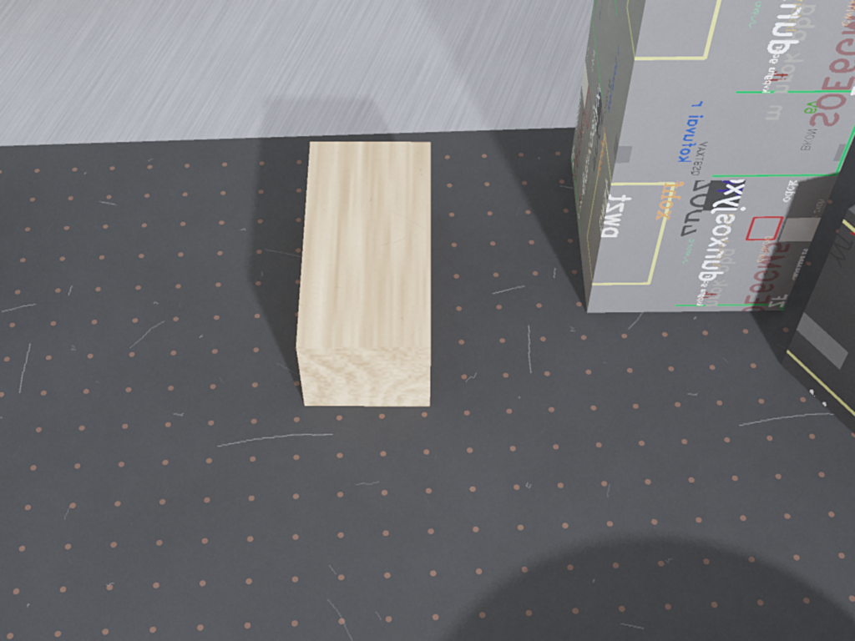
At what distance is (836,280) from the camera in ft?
1.321

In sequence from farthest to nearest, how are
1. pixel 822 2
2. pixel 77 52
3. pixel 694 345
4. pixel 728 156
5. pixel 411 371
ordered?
pixel 77 52, pixel 694 345, pixel 411 371, pixel 728 156, pixel 822 2

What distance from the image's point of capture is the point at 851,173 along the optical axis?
1.648ft

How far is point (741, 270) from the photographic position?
444 millimetres

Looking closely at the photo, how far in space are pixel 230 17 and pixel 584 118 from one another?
173mm

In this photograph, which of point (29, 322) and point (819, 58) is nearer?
point (819, 58)

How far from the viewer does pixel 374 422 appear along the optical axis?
43.8 centimetres

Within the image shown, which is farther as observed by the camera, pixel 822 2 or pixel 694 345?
pixel 694 345

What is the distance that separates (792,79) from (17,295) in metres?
0.277

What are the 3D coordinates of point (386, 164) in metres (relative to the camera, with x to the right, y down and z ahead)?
(-0.015, -0.055, 0.455)

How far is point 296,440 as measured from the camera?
17.09 inches

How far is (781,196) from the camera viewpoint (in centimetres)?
41.2

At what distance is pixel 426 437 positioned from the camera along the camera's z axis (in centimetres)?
43.5

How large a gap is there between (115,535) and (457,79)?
0.232 meters

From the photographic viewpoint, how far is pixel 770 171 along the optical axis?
0.401m

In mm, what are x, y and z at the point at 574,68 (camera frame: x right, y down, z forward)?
(60, -104, 534)

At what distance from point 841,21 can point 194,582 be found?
0.829 feet

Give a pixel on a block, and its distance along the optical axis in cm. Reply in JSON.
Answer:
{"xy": [366, 275], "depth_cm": 42.7}
